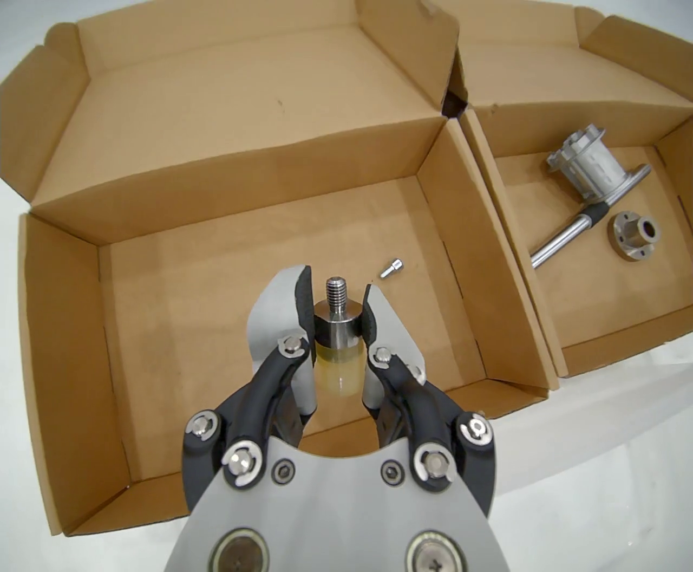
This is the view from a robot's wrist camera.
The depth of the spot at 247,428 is 6.7 cm.
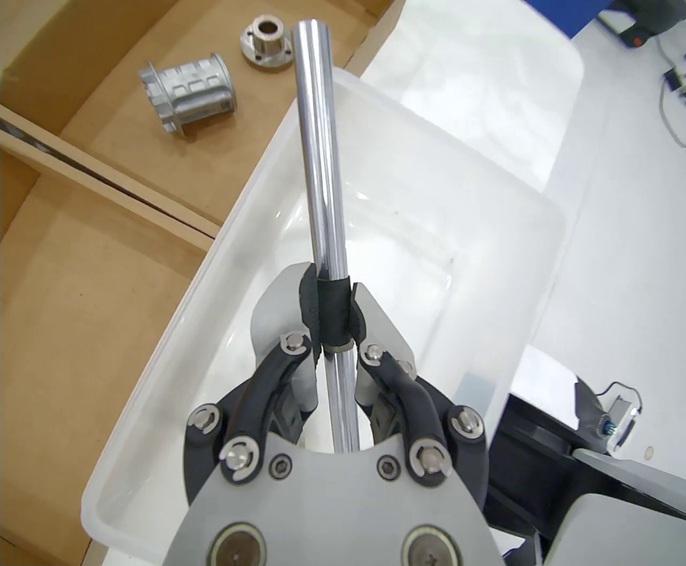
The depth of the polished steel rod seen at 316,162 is 11.0 cm.
